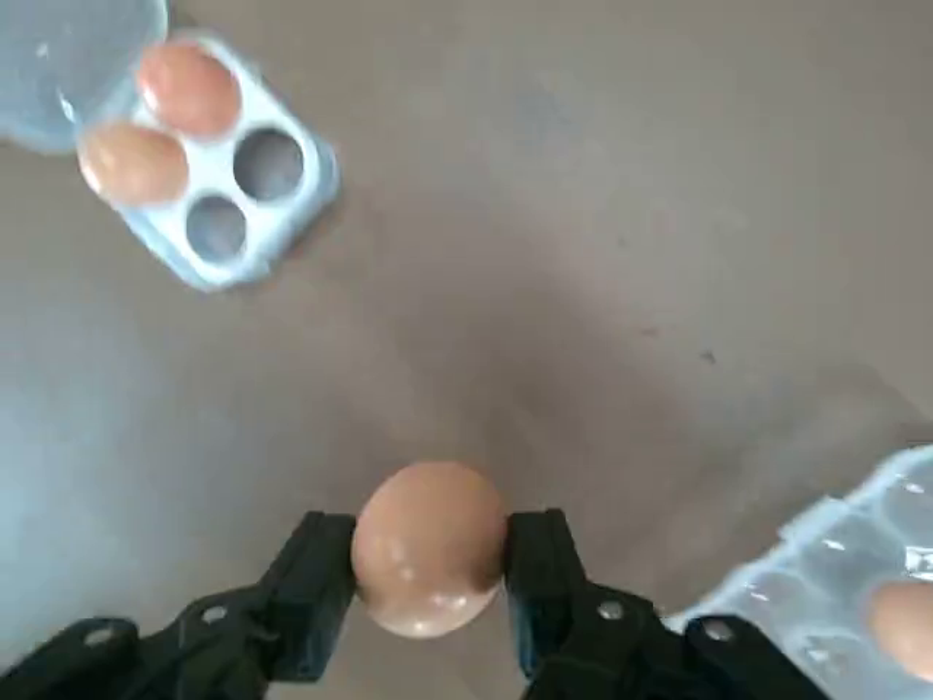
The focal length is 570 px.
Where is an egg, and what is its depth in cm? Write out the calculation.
Pixel: (429, 538)
Endpoints: (417, 636), (438, 462)
Apparent size = sqrt((438 - 417)**2 + (636 - 462)**2) = 175 px
Actual size ~ 3.7 cm
Depth = focal length * actual size / apparent size = 570 * 3.7 / 175 = 12.1 cm
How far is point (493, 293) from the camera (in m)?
0.310
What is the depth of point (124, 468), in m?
0.374
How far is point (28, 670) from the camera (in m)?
0.080
